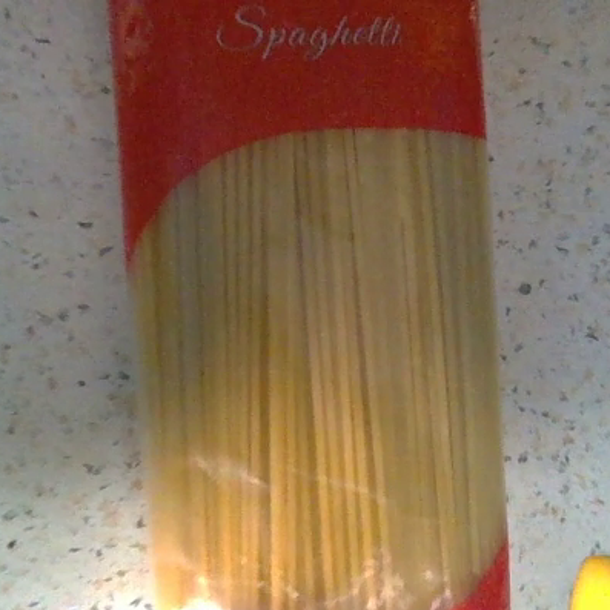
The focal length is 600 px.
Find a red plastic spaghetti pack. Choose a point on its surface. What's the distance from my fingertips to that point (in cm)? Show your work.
Where the fingertips would meet: at (273, 587), depth: about 9.3 cm
Red plastic spaghetti pack: at (312, 384), depth: about 12.7 cm
Ahead = object depth - fingertip depth = 12.7 - 9.3 = 3.4 cm
Right of the fingertips: about 0.9 cm
Down from the fingertips: about -3.1 cm
Total distance = sqrt(ahead^2 + right^2 + down^2) = sqrt(3.4^2 + 0.9^2 + (-3.1)^2) = 4.7 cm
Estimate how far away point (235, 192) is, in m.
0.124
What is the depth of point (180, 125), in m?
0.124
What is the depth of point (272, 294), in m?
0.124
